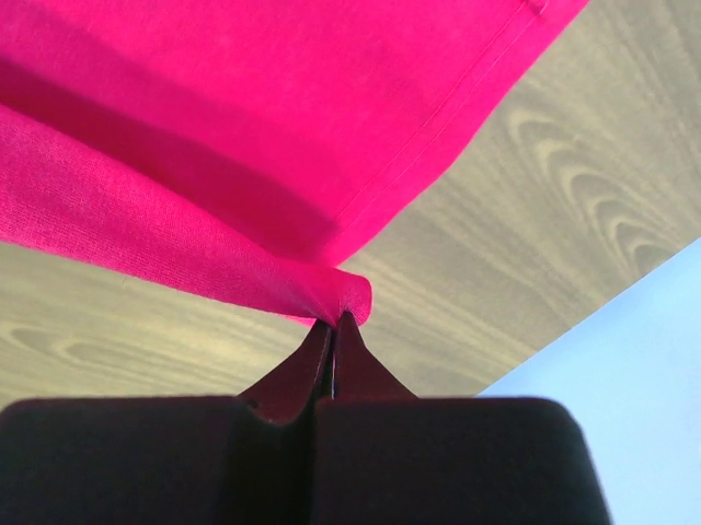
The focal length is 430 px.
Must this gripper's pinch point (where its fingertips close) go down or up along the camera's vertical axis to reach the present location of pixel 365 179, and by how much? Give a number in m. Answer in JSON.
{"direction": "up", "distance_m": 0.055}

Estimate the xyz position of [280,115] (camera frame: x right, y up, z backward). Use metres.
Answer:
(-0.026, 0.054, -0.156)

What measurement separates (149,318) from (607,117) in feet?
0.750

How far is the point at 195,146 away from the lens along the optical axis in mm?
159

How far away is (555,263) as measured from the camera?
0.787 ft

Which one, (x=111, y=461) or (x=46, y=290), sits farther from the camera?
(x=46, y=290)

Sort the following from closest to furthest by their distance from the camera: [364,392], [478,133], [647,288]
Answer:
1. [364,392]
2. [478,133]
3. [647,288]

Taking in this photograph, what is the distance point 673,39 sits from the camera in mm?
169

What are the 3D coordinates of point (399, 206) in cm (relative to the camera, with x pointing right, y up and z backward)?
(2.1, 2.7, -19.4)

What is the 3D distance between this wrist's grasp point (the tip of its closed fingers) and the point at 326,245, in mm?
57

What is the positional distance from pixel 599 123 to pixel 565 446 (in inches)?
7.70

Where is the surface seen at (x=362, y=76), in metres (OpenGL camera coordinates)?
(0.003, 0.067, -0.151)

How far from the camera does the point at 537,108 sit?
0.176 m

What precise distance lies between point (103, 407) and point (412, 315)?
21.8cm

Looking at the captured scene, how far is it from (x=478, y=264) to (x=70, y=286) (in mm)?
194

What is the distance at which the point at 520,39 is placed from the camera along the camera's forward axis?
6.05 inches

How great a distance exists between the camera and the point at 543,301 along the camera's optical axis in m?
0.261

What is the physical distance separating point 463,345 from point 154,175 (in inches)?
7.91

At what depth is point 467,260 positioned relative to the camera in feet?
0.740

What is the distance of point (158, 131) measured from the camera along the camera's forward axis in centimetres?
15.3

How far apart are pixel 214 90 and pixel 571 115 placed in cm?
14.4

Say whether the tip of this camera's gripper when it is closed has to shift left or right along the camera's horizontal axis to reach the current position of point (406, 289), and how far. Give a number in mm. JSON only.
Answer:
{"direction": "right", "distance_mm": 34}

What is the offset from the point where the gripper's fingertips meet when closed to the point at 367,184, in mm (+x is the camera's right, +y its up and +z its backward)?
(11, 53, -32)

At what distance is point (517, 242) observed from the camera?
0.734ft

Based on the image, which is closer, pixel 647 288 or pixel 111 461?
pixel 111 461

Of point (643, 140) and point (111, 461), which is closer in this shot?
point (111, 461)

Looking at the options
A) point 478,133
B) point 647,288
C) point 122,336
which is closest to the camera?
point 478,133
